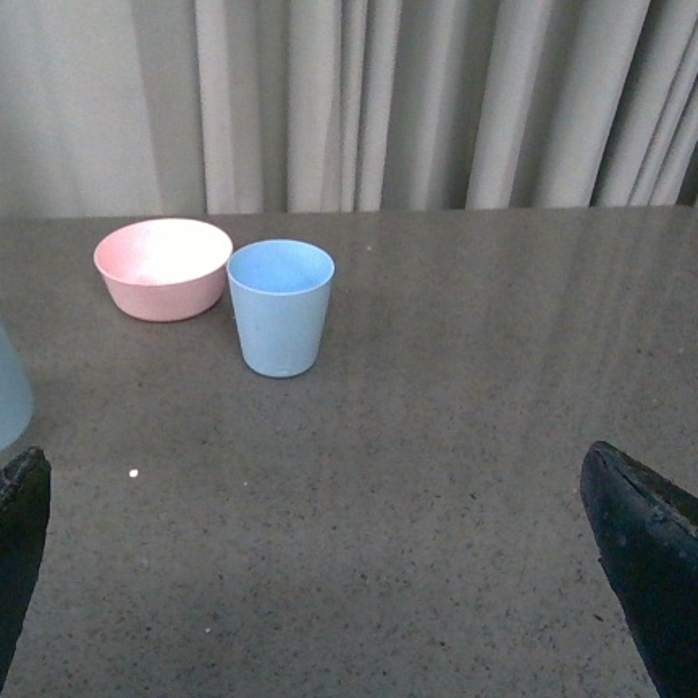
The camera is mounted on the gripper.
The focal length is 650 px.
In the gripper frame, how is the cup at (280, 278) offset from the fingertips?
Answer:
right 0.2 inches / down 6.1 inches / forward 14.7 inches
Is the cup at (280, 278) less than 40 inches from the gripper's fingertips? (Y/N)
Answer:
Y
